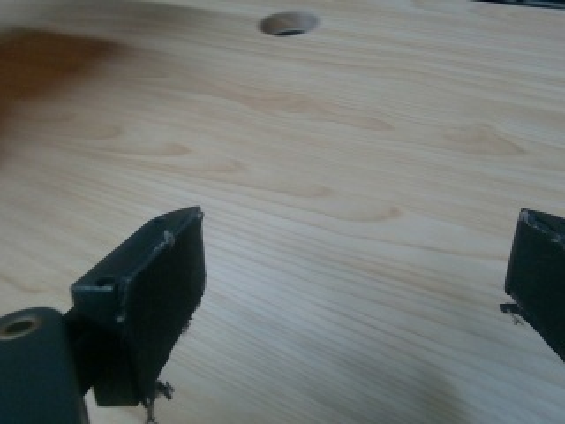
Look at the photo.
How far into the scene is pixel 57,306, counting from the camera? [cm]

15.7 centimetres

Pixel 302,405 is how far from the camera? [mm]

121 millimetres

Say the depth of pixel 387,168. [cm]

18.6 centimetres

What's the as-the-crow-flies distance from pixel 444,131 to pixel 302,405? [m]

0.154 metres

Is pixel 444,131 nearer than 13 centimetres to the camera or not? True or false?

False

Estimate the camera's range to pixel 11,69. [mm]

305 millimetres

